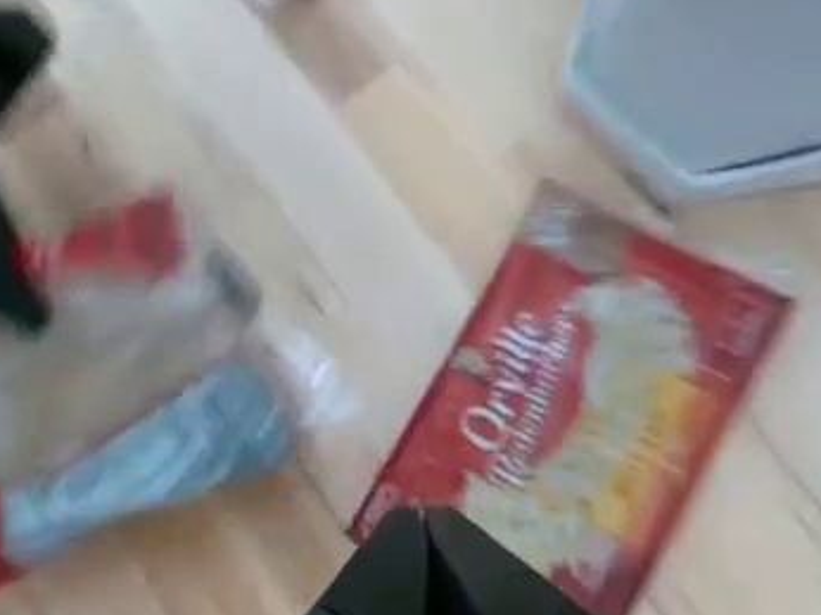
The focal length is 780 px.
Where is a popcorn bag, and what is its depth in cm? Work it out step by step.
Position in the image: (584, 392)
Edges: (451, 353), (694, 483)
Size in pixels = sqrt((694 - 451)^2 + (483 - 353)^2) = 276 px
Real size ≈ 9.9 cm
Distance = focal length * real size / size in pixels = 780 * 9.9 / 276 = 28.0 cm
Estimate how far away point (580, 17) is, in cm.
31.7
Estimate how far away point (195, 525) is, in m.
0.303
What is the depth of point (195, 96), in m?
0.336
